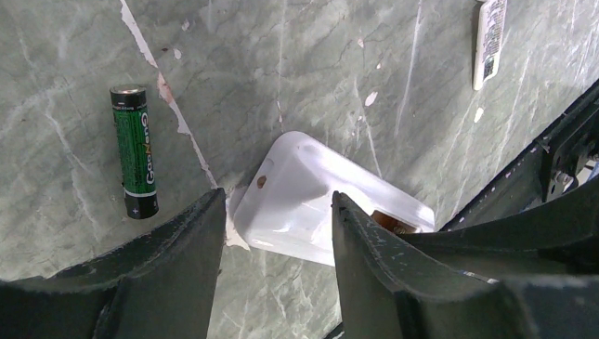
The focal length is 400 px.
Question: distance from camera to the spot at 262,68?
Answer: 0.147 m

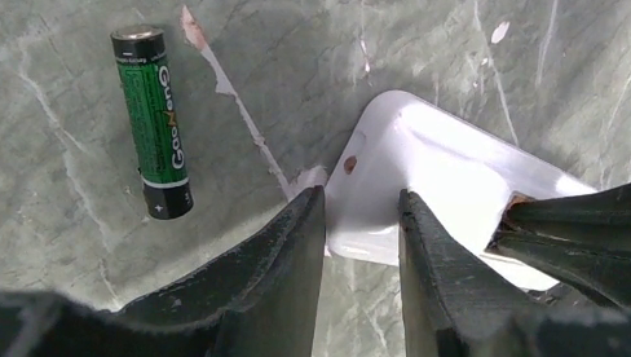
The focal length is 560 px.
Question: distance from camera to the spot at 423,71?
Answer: 0.163 m

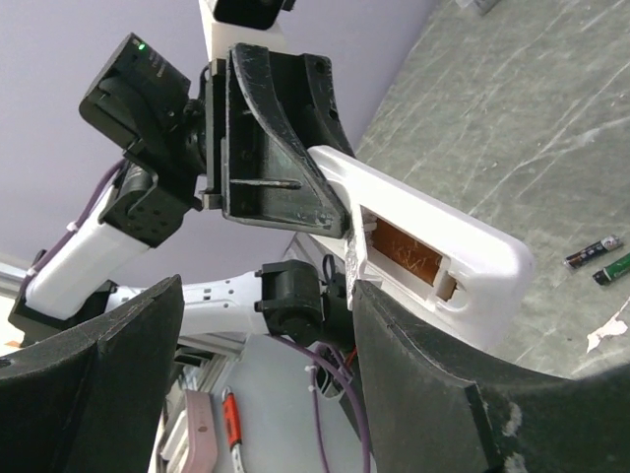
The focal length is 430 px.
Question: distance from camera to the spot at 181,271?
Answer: 0.786 m

